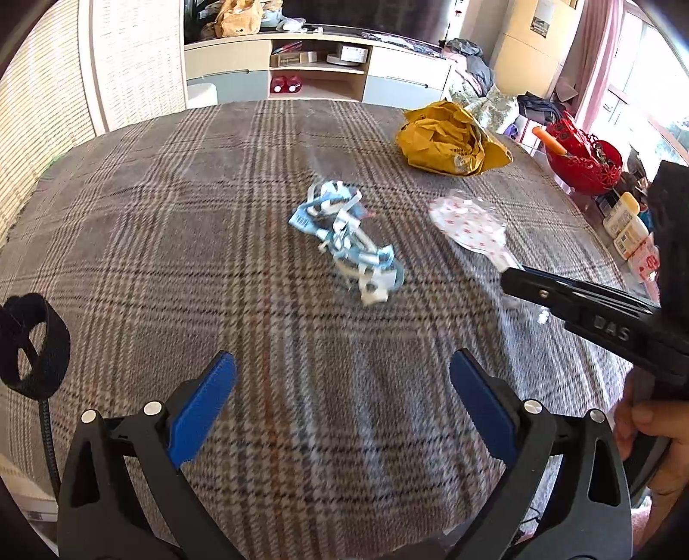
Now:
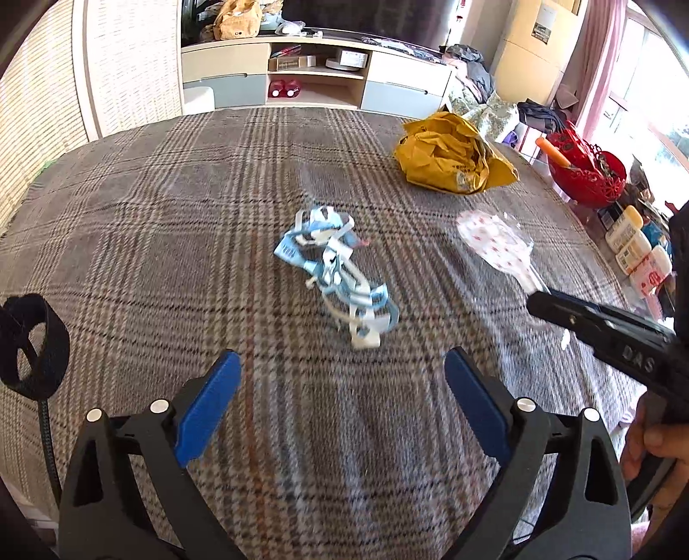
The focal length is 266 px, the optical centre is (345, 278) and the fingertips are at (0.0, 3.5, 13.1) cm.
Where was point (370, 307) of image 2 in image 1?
[377, 265]
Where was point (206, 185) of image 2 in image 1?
[220, 169]
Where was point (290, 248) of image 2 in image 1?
[304, 218]
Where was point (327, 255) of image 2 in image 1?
[337, 225]
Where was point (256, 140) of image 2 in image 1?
[266, 129]
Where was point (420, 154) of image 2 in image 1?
[420, 139]
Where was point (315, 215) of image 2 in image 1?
[326, 187]
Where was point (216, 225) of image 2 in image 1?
[232, 203]
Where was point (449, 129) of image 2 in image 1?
[447, 117]
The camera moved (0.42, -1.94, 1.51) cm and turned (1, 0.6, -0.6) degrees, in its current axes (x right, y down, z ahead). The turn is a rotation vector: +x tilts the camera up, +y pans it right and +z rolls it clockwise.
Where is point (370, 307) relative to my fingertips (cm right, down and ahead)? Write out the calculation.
Same point in image 1: (377, 265)
Lens distortion: small
Corrected for the turn = (377, 265) rotated by (-1, -0.6, 0.6) degrees = (374, 270)
Disparity in y = 270 - 307 = -37 px
Pixels from centre = 270 - 278 = -8 px
Depth = (focal length * move down - pixels from centre * move ahead) / disparity = (266 * (-1.94) - (-8) * 1.51) / (-37) = (-516.04 - (-12.08)) / (-37) = -503.96 / (-37) = 13.6 cm
Right of the camera = (x - centre x) * depth / focal length = (370 - 345) * 13.6 / 266 = 1.3 cm
Down from the camera = (y - centre y) * depth / focal length = (307 - 278) * 13.6 / 266 = 1.5 cm
Offset = (right, down, depth) - fingertips = (1.3, 1.5, 13.6) - (0.0, 3.5, 13.1) = (1.3, -2.0, 0.5) cm
Between the fingers? maybe
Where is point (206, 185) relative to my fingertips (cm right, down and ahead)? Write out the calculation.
Same point in image 1: (220, 169)
Lens distortion: too large to triangulate
Estimated depth: about 21.2 cm
Right of the camera: about -12.9 cm
Down from the camera: about -8.6 cm
Offset = (right, down, depth) - fingertips = (-12.9, -8.6, 21.2) - (0.0, 3.5, 13.1) = (-12.9, -12.1, 8.1) cm
Between the fingers? no
